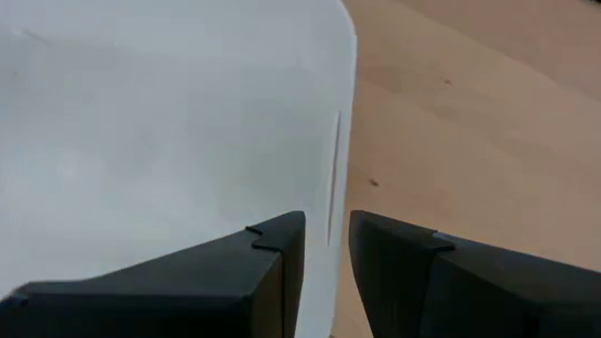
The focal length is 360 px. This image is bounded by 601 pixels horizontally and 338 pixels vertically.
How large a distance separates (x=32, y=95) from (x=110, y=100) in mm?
47

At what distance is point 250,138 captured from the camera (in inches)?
7.79

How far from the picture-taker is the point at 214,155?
0.199m

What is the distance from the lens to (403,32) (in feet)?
0.650

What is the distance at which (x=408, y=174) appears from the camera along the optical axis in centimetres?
19.8

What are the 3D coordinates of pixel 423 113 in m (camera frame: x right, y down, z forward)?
(0.068, -0.030, 0.197)

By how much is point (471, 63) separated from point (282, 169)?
0.392 feet

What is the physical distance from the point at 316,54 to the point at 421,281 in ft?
0.516

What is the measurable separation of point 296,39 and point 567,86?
14.9 cm

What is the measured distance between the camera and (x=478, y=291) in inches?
1.93

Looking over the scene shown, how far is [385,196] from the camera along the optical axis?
0.651 ft

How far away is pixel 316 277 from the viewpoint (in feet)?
0.659

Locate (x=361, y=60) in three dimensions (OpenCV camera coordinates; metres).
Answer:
(0.034, -0.061, 0.199)

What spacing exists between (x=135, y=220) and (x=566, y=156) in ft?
0.790

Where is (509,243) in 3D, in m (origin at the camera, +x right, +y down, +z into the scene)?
(0.114, 0.041, 0.194)

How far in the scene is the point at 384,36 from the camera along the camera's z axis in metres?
0.199

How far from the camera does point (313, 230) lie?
19.9cm

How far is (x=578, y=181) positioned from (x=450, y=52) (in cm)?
9.8
